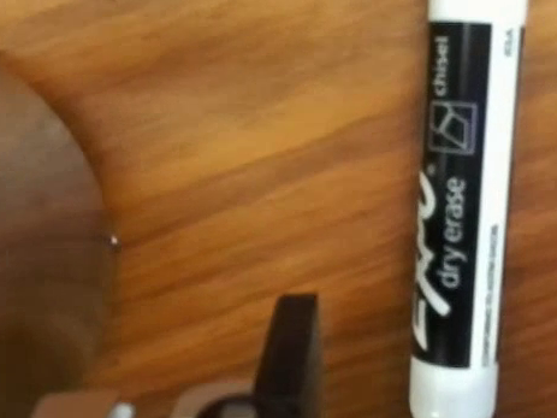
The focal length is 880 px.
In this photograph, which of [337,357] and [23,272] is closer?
[23,272]

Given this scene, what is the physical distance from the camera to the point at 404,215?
0.581 feet

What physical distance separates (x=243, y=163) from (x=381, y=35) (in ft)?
0.124

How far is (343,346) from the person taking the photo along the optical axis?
0.601ft

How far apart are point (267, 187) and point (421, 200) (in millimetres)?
32

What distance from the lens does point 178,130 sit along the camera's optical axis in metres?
0.182

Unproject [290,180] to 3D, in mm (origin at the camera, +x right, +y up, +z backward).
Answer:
(3, 6, -180)

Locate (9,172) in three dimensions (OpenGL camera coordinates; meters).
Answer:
(-0.044, 0.006, -0.154)

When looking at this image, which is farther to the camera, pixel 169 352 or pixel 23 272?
pixel 169 352

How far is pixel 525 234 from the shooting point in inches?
6.83

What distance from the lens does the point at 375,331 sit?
7.15 inches

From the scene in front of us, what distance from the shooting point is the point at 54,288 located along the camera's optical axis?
16.0cm

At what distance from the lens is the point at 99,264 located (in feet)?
0.599

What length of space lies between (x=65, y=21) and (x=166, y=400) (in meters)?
0.080

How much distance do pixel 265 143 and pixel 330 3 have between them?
31mm

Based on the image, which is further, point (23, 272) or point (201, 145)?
point (201, 145)

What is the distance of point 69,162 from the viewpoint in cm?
17.9

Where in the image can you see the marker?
[470,171]
